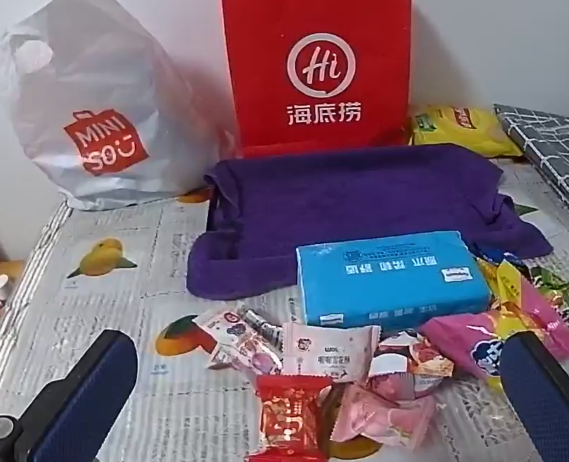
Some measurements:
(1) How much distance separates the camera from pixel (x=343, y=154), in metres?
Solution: Roughly 0.572 m.
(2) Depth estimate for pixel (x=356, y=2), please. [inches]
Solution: I'd estimate 18.0 in.
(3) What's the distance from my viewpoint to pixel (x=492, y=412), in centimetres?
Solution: Maybe 29.3 cm.
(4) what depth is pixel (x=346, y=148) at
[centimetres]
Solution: The depth is 57.6 cm.
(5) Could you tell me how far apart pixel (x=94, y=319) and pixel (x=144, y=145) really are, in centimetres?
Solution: Roughly 21.9 cm in a straight line.
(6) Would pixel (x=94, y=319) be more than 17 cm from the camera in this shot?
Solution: yes
